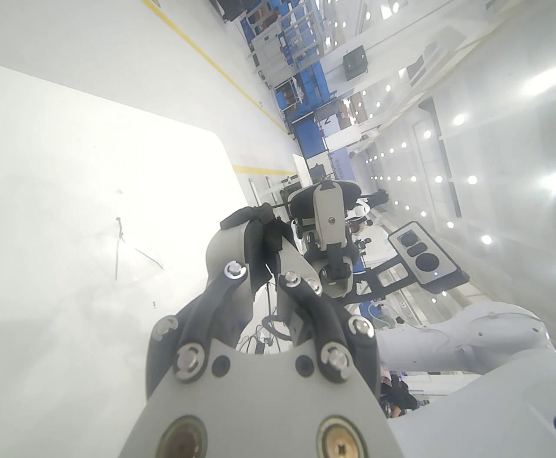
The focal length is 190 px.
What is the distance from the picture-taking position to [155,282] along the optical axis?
1.127 feet

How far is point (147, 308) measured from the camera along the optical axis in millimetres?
317

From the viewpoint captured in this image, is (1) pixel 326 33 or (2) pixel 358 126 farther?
(2) pixel 358 126

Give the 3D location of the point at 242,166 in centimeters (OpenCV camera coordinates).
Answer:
(-45.9, -80.8, 246.0)

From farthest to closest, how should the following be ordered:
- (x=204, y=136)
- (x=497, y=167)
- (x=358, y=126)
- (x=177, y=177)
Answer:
(x=358, y=126) > (x=497, y=167) > (x=204, y=136) > (x=177, y=177)

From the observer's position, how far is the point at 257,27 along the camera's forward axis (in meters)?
4.510

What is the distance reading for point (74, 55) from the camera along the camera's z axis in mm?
949

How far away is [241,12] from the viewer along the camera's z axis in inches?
137.31

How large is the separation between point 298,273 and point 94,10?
6.791 ft

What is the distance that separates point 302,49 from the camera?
15.071 ft

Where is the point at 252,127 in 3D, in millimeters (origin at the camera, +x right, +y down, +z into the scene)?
(-442, -1714, 3240)

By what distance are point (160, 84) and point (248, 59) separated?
3.810 m

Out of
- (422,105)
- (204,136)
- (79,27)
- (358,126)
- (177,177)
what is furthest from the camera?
(358,126)

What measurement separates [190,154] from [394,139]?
24.590 ft

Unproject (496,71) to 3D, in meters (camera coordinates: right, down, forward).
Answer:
(4.078, -2.947, 3.845)

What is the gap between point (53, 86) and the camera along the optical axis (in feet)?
0.929

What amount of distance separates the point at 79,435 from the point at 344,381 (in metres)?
0.345

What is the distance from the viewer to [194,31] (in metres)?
2.291

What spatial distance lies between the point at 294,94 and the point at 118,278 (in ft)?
20.608

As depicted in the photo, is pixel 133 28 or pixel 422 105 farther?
pixel 422 105

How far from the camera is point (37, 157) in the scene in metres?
0.244

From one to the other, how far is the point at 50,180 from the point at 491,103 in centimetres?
635.1
